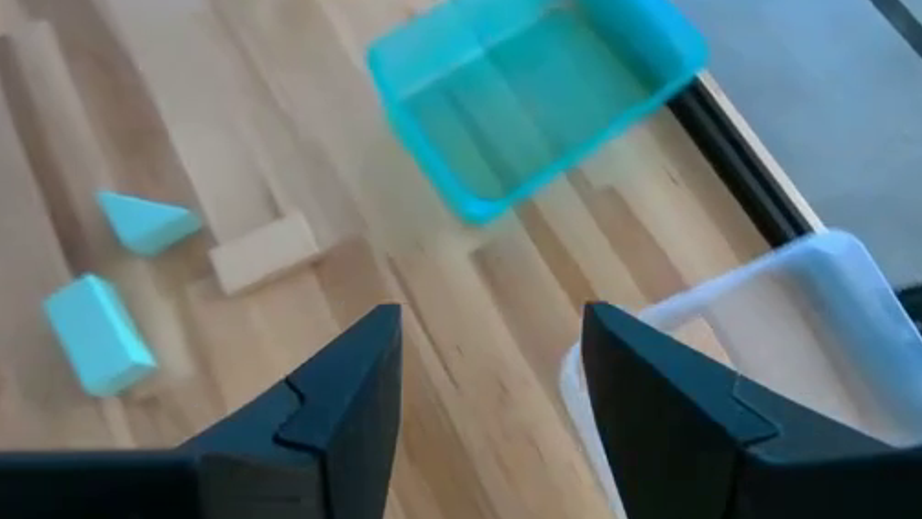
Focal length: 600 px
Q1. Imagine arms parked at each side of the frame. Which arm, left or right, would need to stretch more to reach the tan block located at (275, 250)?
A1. right

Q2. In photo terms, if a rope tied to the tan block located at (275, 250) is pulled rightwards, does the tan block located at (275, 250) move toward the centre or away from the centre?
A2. toward the centre

